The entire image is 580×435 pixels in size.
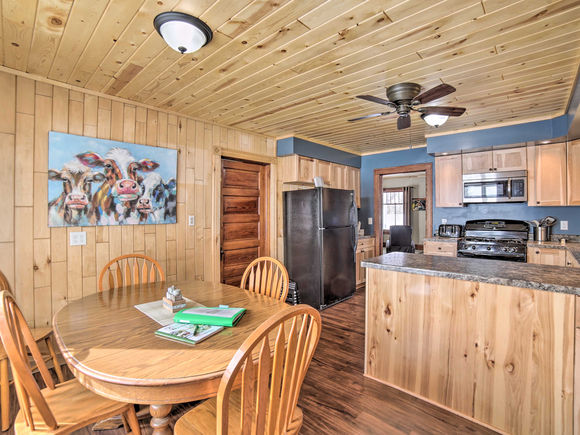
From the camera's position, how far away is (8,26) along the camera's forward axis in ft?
5.92

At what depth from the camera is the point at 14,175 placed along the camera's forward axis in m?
2.36

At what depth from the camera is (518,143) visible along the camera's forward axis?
3545 mm

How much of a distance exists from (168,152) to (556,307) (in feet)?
11.1

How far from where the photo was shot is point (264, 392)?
90cm

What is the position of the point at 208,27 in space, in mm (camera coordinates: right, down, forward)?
(-482, -1138, 1764)

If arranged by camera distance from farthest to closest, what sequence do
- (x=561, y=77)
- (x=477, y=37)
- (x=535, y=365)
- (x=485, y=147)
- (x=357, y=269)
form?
1. (x=357, y=269)
2. (x=485, y=147)
3. (x=561, y=77)
4. (x=477, y=37)
5. (x=535, y=365)

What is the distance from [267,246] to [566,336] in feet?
10.7

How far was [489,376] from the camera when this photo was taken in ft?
5.47

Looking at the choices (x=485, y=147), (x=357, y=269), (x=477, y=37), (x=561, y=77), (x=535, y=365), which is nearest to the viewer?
(x=535, y=365)

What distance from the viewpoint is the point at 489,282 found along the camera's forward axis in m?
1.65

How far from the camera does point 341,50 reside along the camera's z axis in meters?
1.99

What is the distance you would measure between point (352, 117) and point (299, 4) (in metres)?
1.97

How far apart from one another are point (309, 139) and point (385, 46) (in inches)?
99.8

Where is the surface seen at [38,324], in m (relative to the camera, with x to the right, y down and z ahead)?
(-2.04, 0.87, 2.45)

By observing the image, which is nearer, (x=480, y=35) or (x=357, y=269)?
(x=480, y=35)

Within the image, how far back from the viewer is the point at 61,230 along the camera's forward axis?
256 cm

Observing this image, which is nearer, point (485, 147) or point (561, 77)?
point (561, 77)

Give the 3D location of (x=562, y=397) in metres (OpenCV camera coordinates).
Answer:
(1.39, 0.92, 1.44)

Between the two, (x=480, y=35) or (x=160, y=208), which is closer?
(x=480, y=35)

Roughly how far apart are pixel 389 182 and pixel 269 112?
247 inches

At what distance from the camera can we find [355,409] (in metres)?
1.89

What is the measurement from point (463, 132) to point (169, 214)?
3.88m
